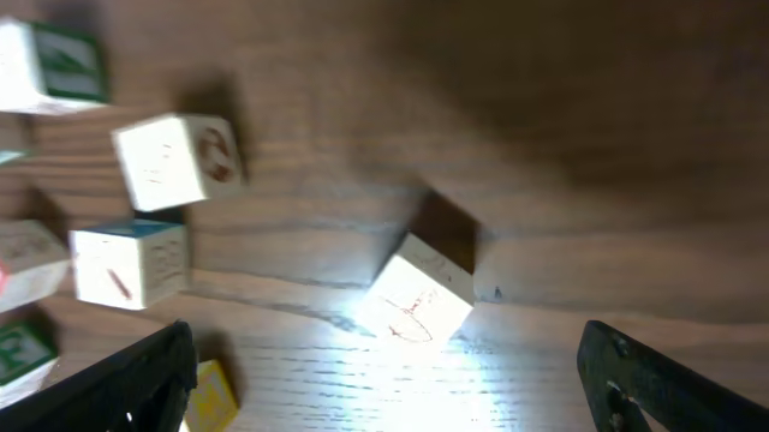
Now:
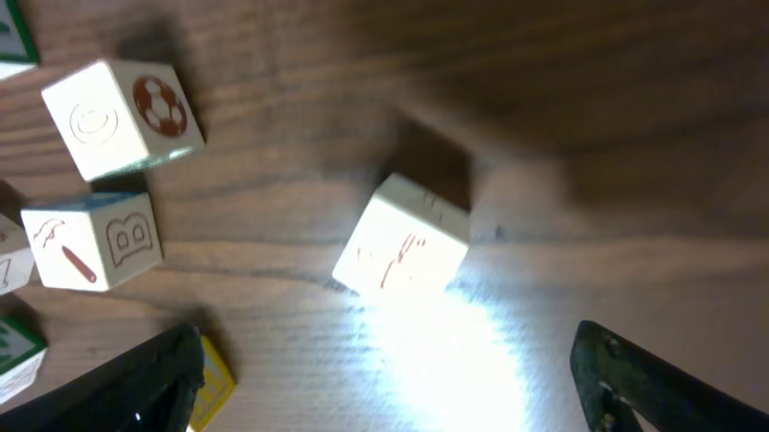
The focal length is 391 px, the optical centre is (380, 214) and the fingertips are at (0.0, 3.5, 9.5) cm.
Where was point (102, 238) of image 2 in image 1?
[144, 262]
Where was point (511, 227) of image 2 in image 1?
[508, 290]
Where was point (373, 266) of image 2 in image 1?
[387, 313]
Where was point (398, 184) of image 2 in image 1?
[415, 244]
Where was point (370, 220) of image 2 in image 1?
[391, 273]
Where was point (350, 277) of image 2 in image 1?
[367, 321]
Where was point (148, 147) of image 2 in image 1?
[204, 190]
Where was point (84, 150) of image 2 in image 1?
[147, 186]
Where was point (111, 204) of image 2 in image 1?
[156, 232]
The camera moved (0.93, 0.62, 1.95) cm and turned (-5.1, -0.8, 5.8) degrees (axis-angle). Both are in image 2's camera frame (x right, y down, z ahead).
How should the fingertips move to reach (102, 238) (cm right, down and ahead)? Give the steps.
Match in image 1: (144, 262)
Lens distortion: small
Corrected for the turn = (144, 262) rotated by (5.1, 0.8, -5.8) degrees = (158, 250)
Disparity in x = 158 - 102 = 56 px
Pixels from centre = 158 - 380 = -222 px
Depth = (focal length * move right - pixels from centre * move ahead) / disparity = (391 * 0.93 - (-222) * 1.95) / 56 = (363.63 - (-432.9)) / 56 = 796.53 / 56 = 14.2 cm
Right of the camera = (x - centre x) * depth / focal length = (102 - 380) * 14.2 / 391 = -10.1 cm
Down from the camera = (y - centre y) * depth / focal length = (238 - 214) * 14.2 / 391 = 0.9 cm
From the fingertips = (right, down, depth) - fingertips = (-10.1, 0.9, 14.2) - (0.0, 3.5, 9.5) = (-10.1, -2.6, 4.7) cm
Between the fingers? no
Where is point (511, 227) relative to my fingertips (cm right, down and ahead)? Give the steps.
Match in image 1: (508, 290)
Lens distortion: small
Corrected for the turn = (508, 290) rotated by (5.1, 0.8, -5.8) degrees = (518, 241)
Disparity in y = 241 - 227 = 14 px
Pixels from centre = 241 - 214 = 27 px
Depth = (focal length * move down - pixels from centre * move ahead) / disparity = (391 * 0.62 - 27 * 1.95) / 14 = (242.42 - 52.65) / 14 = 189.77 / 14 = 13.6 cm
Right of the camera = (x - centre x) * depth / focal length = (511 - 380) * 13.6 / 391 = 4.6 cm
Down from the camera = (y - centre y) * depth / focal length = (227 - 214) * 13.6 / 391 = 0.5 cm
From the fingertips = (right, down, depth) - fingertips = (4.6, 0.5, 13.6) - (0.0, 3.5, 9.5) = (4.6, -3.0, 4.1) cm
Between the fingers? no
